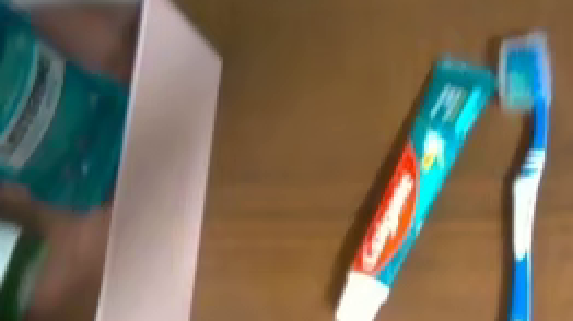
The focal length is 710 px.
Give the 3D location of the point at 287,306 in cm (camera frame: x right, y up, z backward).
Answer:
(0.1, -7.4, -36.1)

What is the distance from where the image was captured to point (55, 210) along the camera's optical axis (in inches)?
16.23

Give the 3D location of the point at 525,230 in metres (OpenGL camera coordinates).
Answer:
(0.112, -0.033, -0.330)

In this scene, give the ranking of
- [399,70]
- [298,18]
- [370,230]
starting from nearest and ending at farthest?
[370,230] < [399,70] < [298,18]

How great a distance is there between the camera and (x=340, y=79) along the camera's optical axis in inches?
15.29

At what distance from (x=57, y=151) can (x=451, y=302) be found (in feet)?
0.671

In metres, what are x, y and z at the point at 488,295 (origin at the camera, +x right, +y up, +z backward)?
(0.096, -0.064, -0.335)

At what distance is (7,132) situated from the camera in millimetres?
318

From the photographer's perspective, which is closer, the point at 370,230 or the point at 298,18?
the point at 370,230

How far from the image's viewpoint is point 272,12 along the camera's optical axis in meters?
0.413

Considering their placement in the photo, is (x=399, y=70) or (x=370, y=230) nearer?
(x=370, y=230)

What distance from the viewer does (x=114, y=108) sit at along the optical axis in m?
0.387

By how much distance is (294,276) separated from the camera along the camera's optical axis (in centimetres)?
36.4

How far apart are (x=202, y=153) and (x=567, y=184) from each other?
186mm

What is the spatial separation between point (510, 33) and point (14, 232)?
0.285 meters

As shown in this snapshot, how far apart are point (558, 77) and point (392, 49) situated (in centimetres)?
8.8

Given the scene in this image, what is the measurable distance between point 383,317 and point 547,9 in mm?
181

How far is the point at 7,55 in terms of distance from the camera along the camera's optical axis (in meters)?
0.304

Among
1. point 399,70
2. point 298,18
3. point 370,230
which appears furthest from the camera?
point 298,18

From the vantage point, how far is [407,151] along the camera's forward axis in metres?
0.351

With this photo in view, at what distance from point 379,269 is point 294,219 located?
5.8 cm

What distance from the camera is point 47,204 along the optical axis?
415mm
